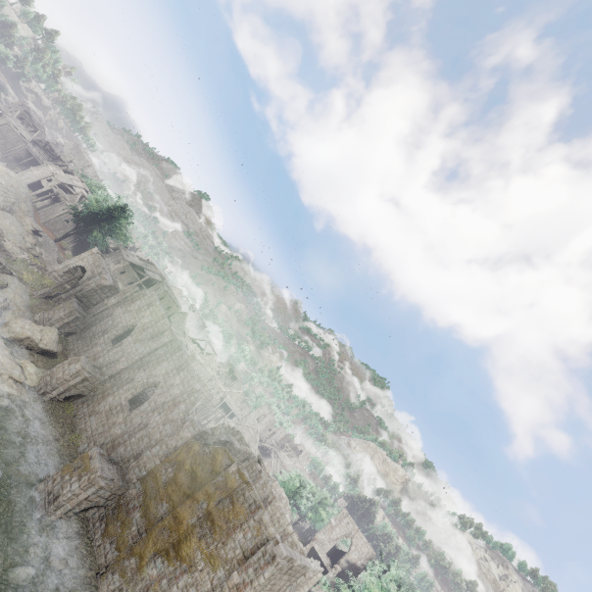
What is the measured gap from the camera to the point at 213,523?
19.3m

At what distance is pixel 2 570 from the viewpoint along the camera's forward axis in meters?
15.3

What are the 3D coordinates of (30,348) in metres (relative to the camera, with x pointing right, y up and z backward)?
(-23.12, -4.55, -27.44)

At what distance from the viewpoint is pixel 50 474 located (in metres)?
21.0

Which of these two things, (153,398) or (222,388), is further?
(222,388)

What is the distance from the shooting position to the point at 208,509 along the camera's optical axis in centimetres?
1965

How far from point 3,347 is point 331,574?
40.0 m

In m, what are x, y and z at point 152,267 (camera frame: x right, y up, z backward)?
(-25.32, 5.11, -55.03)

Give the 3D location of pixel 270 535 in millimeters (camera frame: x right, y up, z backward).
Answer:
(-1536, -13871, -18490)

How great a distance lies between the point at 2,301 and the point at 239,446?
25.6 m

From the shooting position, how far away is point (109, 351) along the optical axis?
30.6 metres

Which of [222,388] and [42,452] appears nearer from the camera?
[42,452]

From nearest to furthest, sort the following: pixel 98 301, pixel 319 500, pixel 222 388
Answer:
pixel 98 301
pixel 319 500
pixel 222 388

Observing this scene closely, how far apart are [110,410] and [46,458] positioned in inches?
197

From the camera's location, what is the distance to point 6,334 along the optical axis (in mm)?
26269

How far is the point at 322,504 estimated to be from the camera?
54.3 meters

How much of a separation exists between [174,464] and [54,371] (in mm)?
13362

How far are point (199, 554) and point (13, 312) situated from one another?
26.9 metres

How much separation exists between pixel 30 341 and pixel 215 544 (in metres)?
22.6

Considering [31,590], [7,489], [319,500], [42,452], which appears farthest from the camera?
[319,500]

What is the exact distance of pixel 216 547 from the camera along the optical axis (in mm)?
18573

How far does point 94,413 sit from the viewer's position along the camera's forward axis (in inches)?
1029
